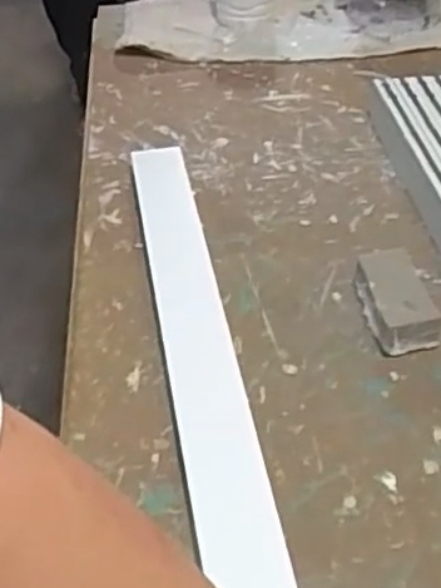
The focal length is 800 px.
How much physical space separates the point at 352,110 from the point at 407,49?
0.14 meters

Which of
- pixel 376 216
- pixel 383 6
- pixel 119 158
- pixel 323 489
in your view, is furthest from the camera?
pixel 383 6

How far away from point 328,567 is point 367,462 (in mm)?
64

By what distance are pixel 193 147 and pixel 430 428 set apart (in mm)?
332

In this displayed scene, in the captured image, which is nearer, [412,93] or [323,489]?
[323,489]

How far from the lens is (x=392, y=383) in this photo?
0.48 m

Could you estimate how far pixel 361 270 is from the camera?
51.6 cm

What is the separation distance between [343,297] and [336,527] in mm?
168

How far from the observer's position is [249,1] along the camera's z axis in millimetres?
825

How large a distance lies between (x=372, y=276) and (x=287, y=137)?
216 millimetres

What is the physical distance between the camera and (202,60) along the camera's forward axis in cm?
78.8

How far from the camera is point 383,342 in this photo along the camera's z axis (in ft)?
1.59

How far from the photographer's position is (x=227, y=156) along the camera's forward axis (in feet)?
2.19

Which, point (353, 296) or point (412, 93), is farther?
point (412, 93)

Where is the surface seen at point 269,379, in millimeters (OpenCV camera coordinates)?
(30, 50, 487)

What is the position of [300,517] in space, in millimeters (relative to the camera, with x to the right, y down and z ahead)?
(41, 112, 419)

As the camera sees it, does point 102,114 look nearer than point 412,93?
No

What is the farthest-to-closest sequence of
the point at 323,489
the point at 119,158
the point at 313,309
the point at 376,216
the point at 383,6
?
1. the point at 383,6
2. the point at 119,158
3. the point at 376,216
4. the point at 313,309
5. the point at 323,489

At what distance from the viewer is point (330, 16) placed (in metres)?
0.86

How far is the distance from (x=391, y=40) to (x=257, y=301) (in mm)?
399

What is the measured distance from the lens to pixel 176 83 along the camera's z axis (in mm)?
770

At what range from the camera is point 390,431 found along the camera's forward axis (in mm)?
454

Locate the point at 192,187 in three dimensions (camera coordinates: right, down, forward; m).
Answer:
(-0.022, -0.085, 0.639)
